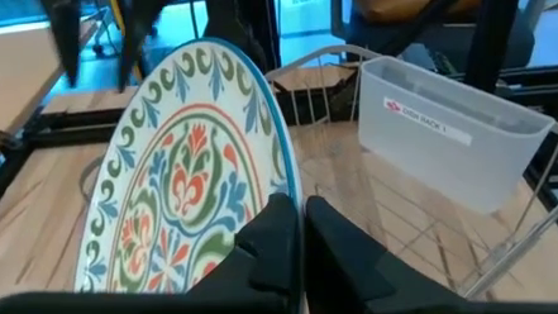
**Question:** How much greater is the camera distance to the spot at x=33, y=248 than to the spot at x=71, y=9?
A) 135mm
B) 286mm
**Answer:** B

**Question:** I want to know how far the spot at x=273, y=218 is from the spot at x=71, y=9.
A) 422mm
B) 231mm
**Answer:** B

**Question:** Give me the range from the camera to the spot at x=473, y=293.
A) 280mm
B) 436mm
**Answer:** B

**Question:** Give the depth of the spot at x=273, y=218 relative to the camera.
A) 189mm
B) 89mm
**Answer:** B

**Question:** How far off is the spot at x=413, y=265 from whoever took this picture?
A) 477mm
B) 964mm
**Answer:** A

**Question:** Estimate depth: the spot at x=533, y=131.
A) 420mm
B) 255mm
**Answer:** A

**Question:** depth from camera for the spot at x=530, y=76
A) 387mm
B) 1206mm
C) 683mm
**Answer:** C

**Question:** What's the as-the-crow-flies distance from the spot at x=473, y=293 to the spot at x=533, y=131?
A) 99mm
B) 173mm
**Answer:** B

